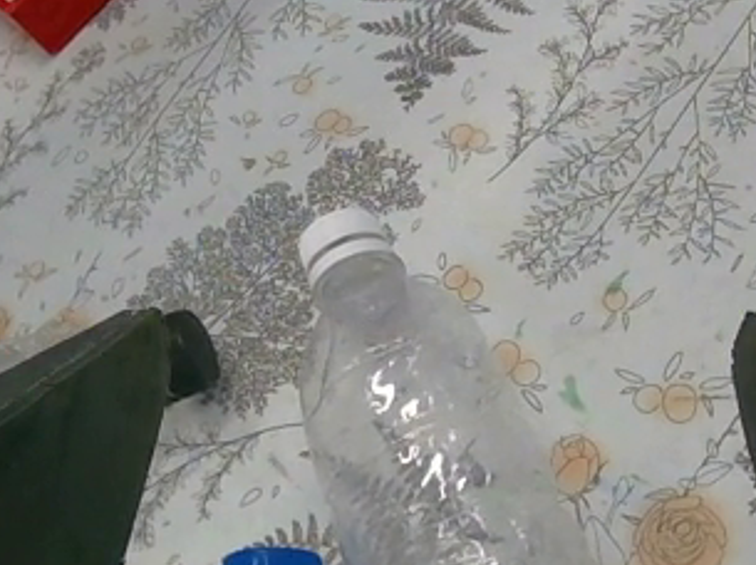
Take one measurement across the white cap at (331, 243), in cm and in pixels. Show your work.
Real size ≈ 2.8 cm
Endpoints: (301, 256), (379, 223)
Size in the image = √((379 - 301)² + (256 - 223)²) = 85 px
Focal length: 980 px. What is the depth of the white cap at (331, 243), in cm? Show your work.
Distance from the camera = focal length · real size / size in the image = 980 · 2.8 / 85 = 32.3 cm
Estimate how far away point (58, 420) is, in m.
0.112
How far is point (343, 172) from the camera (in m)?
0.389
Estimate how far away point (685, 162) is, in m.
0.348
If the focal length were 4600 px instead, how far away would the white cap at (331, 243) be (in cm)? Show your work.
Distance from the camera = focal length · real size / size in the image = 4600 · 2.8 / 85 = 151.5 cm
